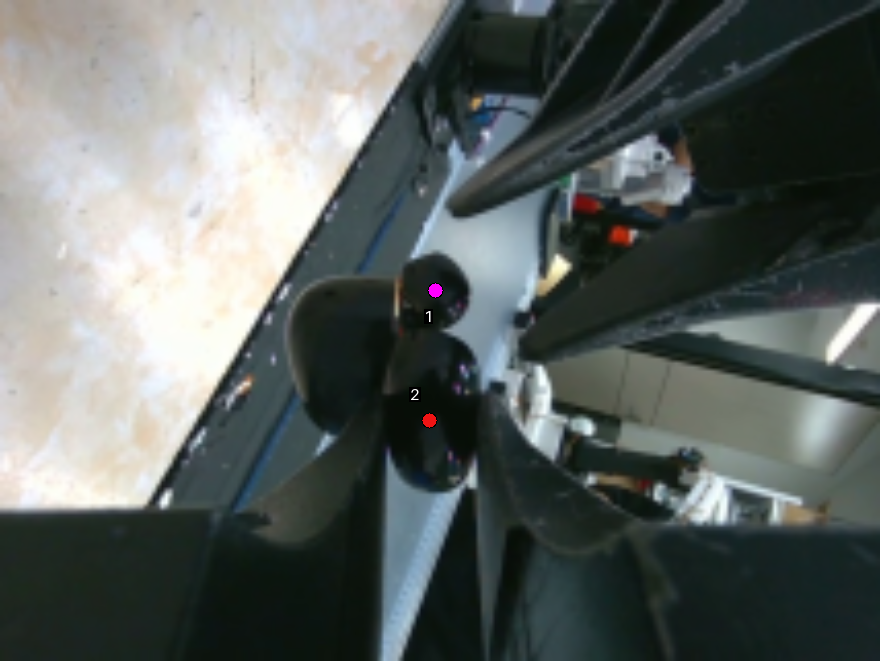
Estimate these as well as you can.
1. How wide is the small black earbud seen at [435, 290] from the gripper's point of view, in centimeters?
1.7 centimetres
